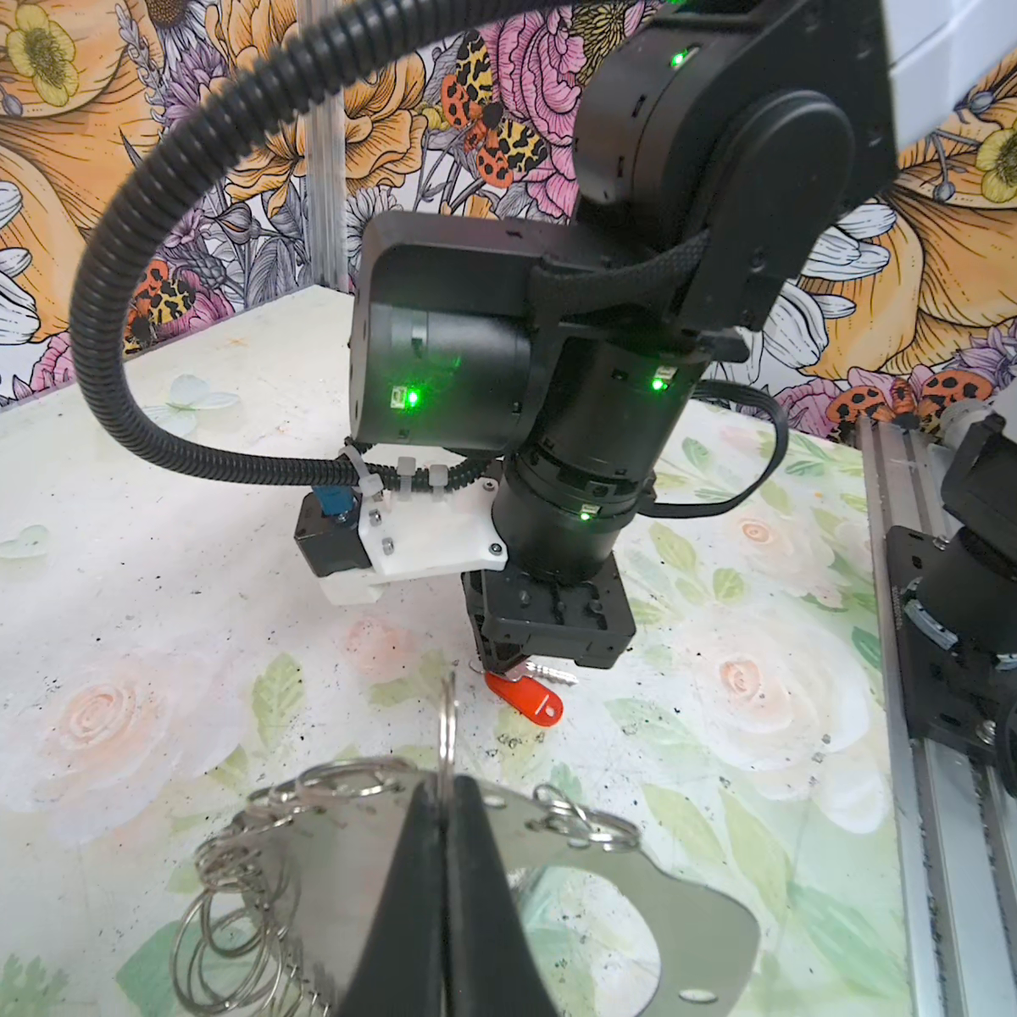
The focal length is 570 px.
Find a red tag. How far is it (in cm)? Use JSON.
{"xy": [527, 693], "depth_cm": 32.1}
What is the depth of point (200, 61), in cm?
61.6
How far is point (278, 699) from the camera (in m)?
0.318
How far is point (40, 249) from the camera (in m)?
0.536
